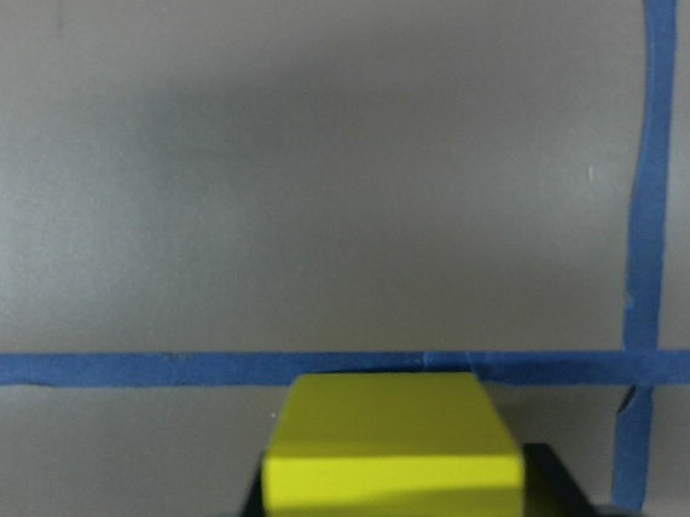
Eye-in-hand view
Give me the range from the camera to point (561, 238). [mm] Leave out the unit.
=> 150
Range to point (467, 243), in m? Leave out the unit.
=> 0.152
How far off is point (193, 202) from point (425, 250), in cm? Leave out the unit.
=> 6.5
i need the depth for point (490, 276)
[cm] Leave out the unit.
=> 15.3
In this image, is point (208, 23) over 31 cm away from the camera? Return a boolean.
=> false
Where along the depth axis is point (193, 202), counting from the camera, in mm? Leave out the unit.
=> 154
